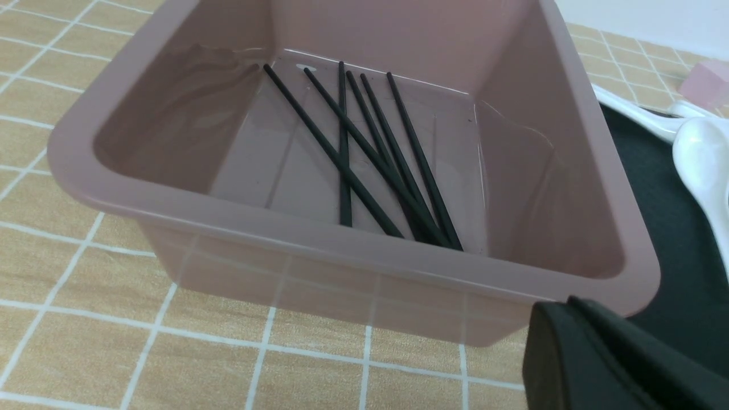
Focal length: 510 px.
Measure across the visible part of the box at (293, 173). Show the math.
Real size ~ 23.0 cm
Opposite edges: (52, 173), (625, 173)
Size in pixels = 625 - 52 = 573 px
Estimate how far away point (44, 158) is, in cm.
28.0
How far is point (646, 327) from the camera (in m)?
0.290
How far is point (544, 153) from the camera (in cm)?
29.0
